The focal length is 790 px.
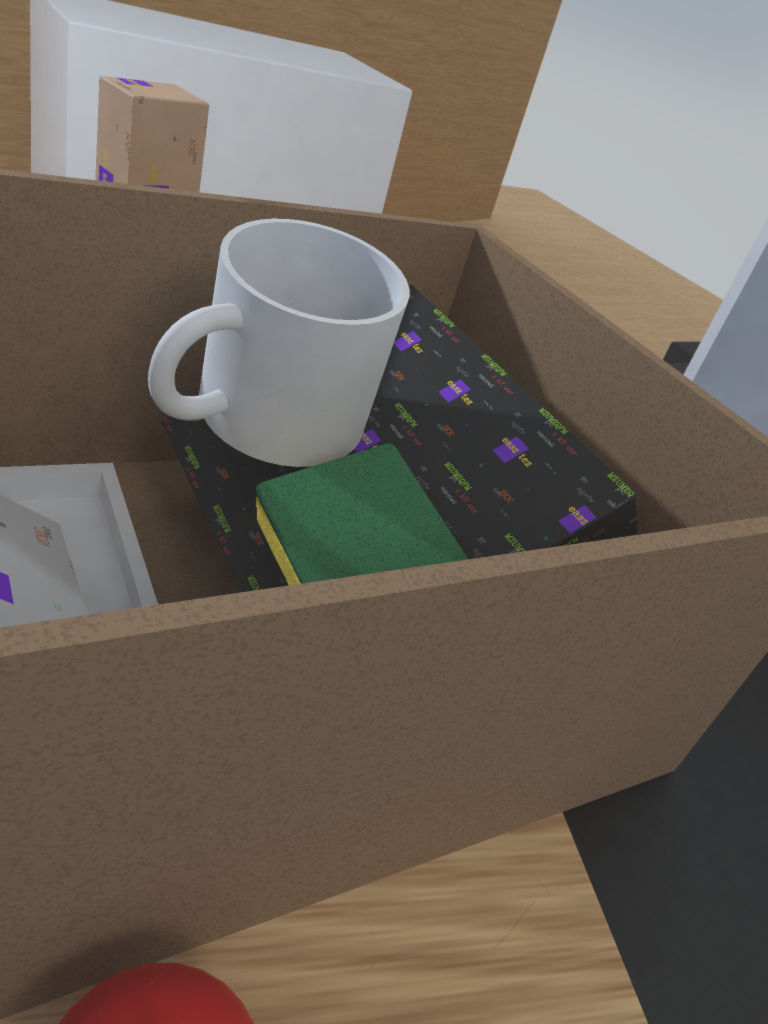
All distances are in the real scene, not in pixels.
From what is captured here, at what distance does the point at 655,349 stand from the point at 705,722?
12.333 ft

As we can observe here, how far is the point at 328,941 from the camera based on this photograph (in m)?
0.295

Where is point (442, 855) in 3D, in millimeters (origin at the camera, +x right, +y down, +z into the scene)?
(25, 146, 334)

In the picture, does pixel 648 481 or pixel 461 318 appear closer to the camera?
pixel 648 481

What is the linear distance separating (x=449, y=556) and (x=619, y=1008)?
186mm

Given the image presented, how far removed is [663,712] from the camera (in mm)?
345

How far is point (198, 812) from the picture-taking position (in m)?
0.225

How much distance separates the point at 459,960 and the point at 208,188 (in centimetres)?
181.4

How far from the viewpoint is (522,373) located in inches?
18.52

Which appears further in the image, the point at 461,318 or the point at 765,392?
the point at 765,392

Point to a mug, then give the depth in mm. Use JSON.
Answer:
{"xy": [281, 353], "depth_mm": 312}

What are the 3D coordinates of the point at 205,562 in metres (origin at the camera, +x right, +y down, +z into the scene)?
(-0.099, 0.028, 0.437)

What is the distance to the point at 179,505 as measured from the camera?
47.0cm

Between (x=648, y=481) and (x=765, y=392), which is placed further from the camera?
(x=765, y=392)

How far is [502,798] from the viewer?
324mm

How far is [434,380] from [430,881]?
23.1cm

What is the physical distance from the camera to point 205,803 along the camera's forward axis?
22.3cm

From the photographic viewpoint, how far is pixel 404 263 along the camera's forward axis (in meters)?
0.489
